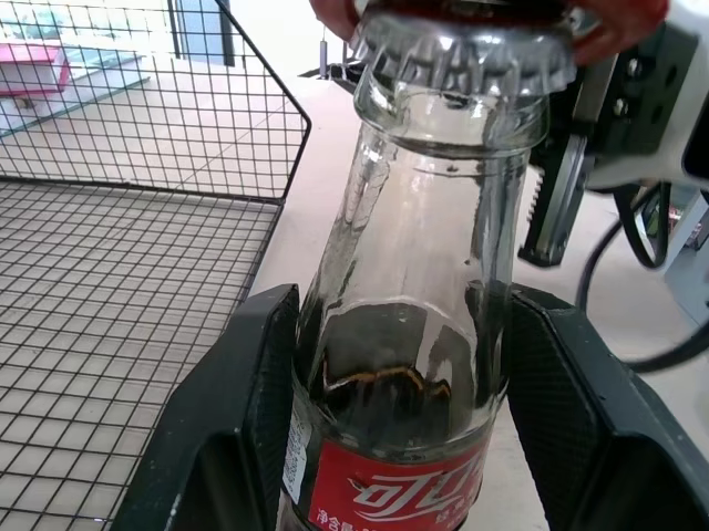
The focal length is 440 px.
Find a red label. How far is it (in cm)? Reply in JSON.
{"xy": [360, 495], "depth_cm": 8.5}
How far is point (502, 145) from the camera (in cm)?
7.3
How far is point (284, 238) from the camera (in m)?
0.327
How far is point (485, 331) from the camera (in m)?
0.081
